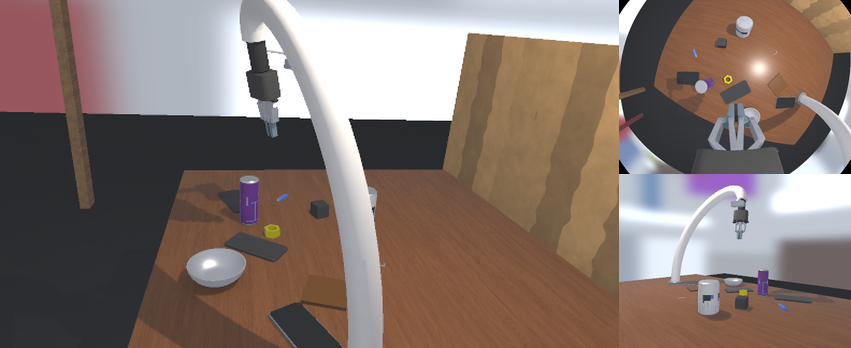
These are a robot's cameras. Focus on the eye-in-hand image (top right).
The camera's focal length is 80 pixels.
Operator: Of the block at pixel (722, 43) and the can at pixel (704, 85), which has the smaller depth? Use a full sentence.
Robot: Of the can at pixel (704, 85) and the block at pixel (722, 43), the one nearer the lens is the can.
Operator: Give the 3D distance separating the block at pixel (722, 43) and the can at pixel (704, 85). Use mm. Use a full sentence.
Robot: The block at pixel (722, 43) and the can at pixel (704, 85) are 218 millimetres apart.
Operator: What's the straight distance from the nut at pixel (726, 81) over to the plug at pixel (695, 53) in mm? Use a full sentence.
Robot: The estimated distance from the plug at pixel (695, 53) to the nut at pixel (726, 81) is 230 millimetres.
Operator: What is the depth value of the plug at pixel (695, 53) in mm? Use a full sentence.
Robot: From the viewpoint of this photo, the plug at pixel (695, 53) is 399 millimetres away.
